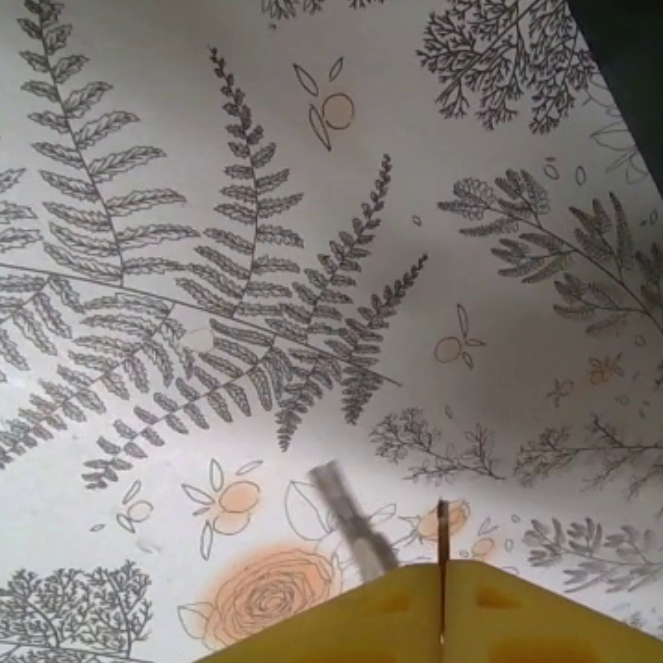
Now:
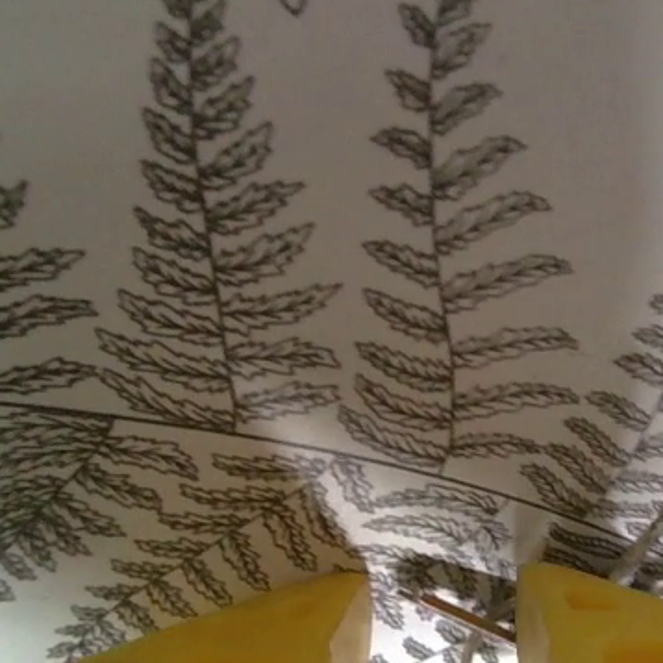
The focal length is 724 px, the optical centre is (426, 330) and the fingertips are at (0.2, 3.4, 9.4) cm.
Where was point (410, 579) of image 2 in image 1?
[124, 361]
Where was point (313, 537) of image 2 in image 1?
[49, 331]
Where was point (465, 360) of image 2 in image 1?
[115, 211]
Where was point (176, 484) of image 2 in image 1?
out of view
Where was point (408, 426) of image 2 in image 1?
[91, 254]
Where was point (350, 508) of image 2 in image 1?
[68, 310]
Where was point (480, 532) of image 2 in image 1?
[162, 326]
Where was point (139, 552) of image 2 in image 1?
out of view
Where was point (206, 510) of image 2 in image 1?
out of view
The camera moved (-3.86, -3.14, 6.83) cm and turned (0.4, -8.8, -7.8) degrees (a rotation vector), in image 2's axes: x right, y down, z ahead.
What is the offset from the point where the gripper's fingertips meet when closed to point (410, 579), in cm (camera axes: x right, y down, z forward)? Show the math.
Match in image 1: (124, 361)
Lens distortion: small
Corrected for the turn = (124, 361) rotated by (-0.4, 8.8, 7.8) degrees = (246, 332)
Parallax in y = 332 - 579 = -247 px
Pixels from centre = 332 - 330 = 2 px
Depth = (focal length * move down - pixels from centre * move ahead) / parallax = (724 * (-3.14) - 2 * 6.83) / (-247) = (-2273.36 - 13.66) / (-247) = -2287.02 / (-247) = 9.3 cm
Right of the camera = (x - centre x) * depth / focal length = (410 - 426) * 9.3 / 724 = -0.2 cm
Down from the camera = (y - centre y) * depth / focal length = (579 - 330) * 9.3 / 724 = 3.2 cm
From the fingertips = (right, down, depth) - fingertips = (-0.2, 3.2, 9.3) - (0.2, 3.4, 9.4) = (-0.4, -0.2, -0.1) cm
Between the fingers? yes
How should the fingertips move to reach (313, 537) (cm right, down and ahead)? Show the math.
Match in image 1: (49, 331)
Lens distortion: small
Corrected for the turn = (49, 331) rotated by (-0.4, 8.8, 7.8) degrees = (183, 295)
Parallax in y = 295 - 537 = -242 px
Pixels from centre = 295 - 330 = -35 px
Depth = (focal length * move down - pixels from centre * move ahead) / parallax = (724 * (-3.14) - (-35) * 6.83) / (-242) = (-2273.36 - (-239.05)) / (-242) = -2034.31 / (-242) = 8.4 cm
Right of the camera = (x - centre x) * depth / focal length = (313 - 426) * 8.4 / 724 = -1.3 cm
Down from the camera = (y - centre y) * depth / focal length = (537 - 330) * 8.4 / 724 = 2.4 cm
From the fingertips = (right, down, depth) - fingertips = (-1.3, 2.4, 8.4) - (0.2, 3.4, 9.4) = (-1.5, -1.0, -1.0) cm
Between the fingers? maybe
